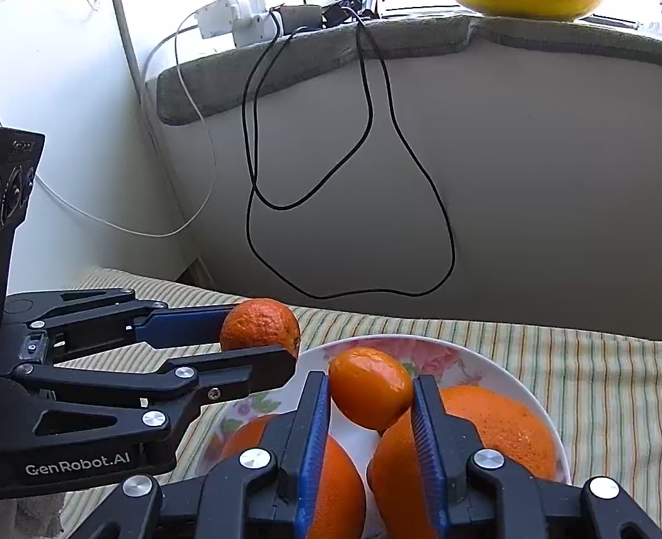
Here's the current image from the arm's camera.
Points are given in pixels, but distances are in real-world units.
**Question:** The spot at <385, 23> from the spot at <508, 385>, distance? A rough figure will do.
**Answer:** 13 inches.

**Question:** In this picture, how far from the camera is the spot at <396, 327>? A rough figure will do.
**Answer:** 10 inches.

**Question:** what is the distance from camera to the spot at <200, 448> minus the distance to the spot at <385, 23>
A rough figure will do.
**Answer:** -4 inches.

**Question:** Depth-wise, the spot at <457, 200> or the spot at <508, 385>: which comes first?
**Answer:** The spot at <508, 385>.

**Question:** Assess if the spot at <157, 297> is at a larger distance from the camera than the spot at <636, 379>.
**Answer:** Yes.

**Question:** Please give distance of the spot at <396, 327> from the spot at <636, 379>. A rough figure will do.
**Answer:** 7 inches.

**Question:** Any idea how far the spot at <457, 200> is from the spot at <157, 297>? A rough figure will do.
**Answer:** 13 inches.

